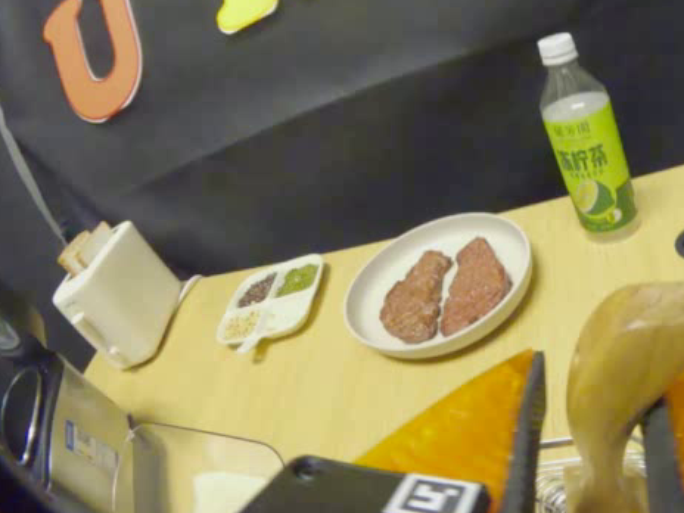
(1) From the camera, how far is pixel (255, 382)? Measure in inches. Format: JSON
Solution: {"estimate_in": 21.5}
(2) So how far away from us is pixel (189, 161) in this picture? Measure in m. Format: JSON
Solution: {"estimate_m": 0.842}
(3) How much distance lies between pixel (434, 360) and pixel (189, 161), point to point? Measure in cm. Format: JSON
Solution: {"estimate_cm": 63.0}
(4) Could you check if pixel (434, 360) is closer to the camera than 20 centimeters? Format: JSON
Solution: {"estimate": false}
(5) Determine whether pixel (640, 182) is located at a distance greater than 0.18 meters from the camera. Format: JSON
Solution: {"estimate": true}
